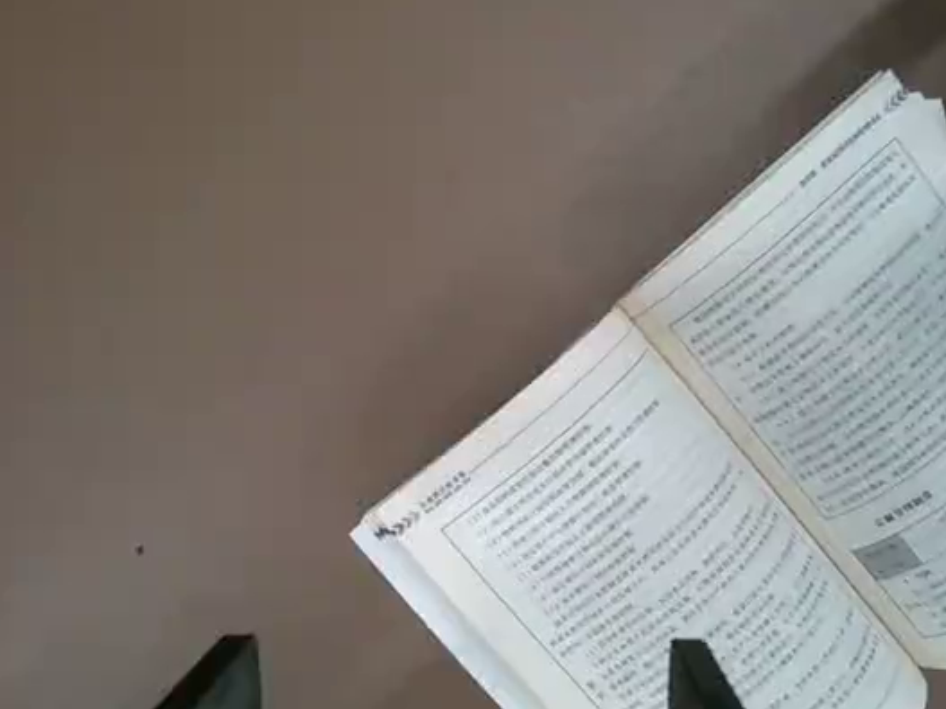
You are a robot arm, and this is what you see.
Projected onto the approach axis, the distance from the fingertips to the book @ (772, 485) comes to 17.0 cm.
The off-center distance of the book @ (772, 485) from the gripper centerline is 12.9 cm to the right.
